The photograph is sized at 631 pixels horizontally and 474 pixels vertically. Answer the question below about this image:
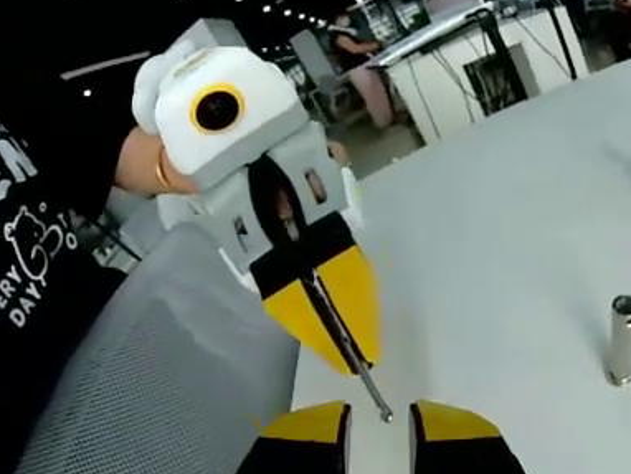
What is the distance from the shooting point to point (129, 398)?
0.726 ft

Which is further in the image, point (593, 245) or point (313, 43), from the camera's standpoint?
point (313, 43)

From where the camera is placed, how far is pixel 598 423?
0.377 feet

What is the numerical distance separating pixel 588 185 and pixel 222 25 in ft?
15.666

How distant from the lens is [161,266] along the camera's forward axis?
1.032 feet

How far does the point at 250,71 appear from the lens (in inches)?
5.90

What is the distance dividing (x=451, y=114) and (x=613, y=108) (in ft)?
5.252

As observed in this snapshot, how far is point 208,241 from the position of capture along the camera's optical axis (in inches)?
14.54

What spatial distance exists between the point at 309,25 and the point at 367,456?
5.495 m

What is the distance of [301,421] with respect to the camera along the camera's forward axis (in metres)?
0.092

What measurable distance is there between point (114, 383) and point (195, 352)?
82 millimetres

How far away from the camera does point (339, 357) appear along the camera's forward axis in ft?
0.436

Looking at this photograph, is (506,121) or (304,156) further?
(506,121)

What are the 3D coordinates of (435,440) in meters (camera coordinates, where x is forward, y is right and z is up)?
(0.073, 0.029, -0.051)

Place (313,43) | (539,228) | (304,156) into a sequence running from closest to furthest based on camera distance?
(304,156)
(539,228)
(313,43)

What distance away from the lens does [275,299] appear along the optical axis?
14.9 centimetres

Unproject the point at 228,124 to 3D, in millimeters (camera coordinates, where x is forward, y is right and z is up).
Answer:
(165, -44, 56)
